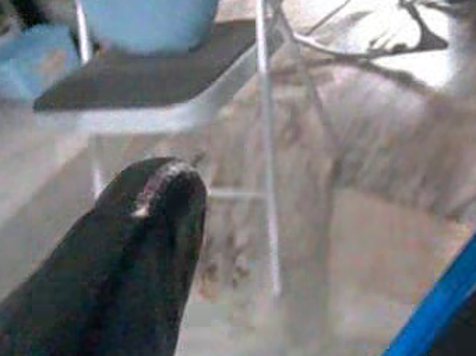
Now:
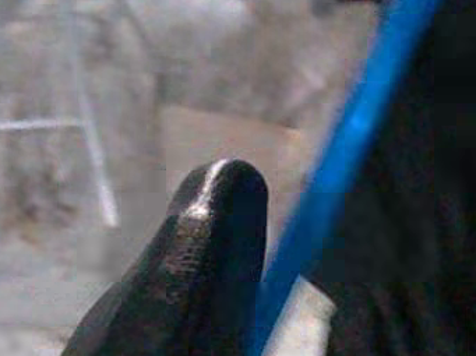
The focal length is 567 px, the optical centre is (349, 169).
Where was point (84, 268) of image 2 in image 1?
[248, 329]
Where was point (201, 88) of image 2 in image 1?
[372, 175]
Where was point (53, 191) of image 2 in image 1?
[232, 255]
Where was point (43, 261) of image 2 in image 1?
[215, 317]
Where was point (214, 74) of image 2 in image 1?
[386, 163]
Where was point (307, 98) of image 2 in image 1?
[475, 194]
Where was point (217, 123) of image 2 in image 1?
[383, 209]
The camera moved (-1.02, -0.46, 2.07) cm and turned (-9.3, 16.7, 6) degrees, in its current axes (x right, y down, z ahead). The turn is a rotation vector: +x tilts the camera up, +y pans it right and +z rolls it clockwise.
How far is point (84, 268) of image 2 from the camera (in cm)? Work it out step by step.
In image 1: (248, 329)
Lens distortion: small
With the camera's turn undone = (248, 329) rotated by (9.3, -16.7, -6) degrees = (84, 262)
Shift in y = 262 - 268 = -6 px, too small to triangulate
Estimated depth ≈ 90.2 cm
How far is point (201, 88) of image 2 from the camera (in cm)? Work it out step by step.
In image 1: (372, 175)
Lens distortion: small
With the camera's turn undone = (372, 175) rotated by (9.3, -16.7, -6) degrees = (198, 87)
Shift in x = 198 - 201 = -3 px, too small to triangulate
Estimated depth ≈ 115.9 cm
